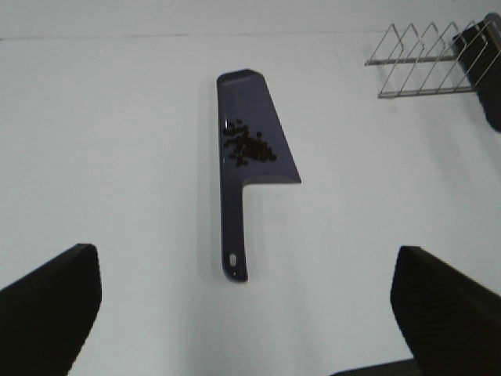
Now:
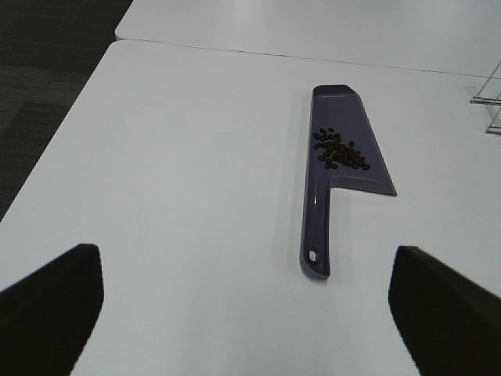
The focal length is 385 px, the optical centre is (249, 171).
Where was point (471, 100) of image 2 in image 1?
[366, 63]
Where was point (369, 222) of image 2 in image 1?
[278, 215]
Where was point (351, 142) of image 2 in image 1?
[258, 132]
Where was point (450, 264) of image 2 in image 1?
[345, 241]
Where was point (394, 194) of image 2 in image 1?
[299, 182]
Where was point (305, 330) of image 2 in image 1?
[231, 330]
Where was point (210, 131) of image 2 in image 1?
[122, 144]
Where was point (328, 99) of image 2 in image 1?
[233, 85]
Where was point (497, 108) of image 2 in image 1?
[389, 68]
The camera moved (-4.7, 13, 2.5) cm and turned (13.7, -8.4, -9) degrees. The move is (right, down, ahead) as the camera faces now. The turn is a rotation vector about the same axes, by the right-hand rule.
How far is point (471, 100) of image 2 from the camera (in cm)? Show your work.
Match in image 1: (366, 63)
Lens distortion: small
Without the rotation = (366, 63) rotated by (-13.7, 8.4, 9) degrees = (435, 178)
Disparity in y = 178 - 100 = 78 px
Pixels from centre = 178 - 171 = 7 px
Depth = (focal length · move down - pixels from centre · move ahead) / disparity = (385 · 13 - 7 · 2.5) / 78 = (5005 - 17.5) / 78 = 4987.5 / 78 = 63.9 cm
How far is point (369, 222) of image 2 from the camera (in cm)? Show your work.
Match in image 1: (278, 215)
Lens distortion: small
Without the rotation = (278, 215) rotated by (-13.7, 8.4, 9) degrees = (324, 324)
Disparity in y = 324 - 222 = 102 px
Pixels from centre = 324 - 171 = 153 px
Depth = (focal length · move down - pixels from centre · move ahead) / disparity = (385 · 13 - 153 · 2.5) / 102 = (5005 - 382.5) / 102 = 4622.5 / 102 = 45.3 cm
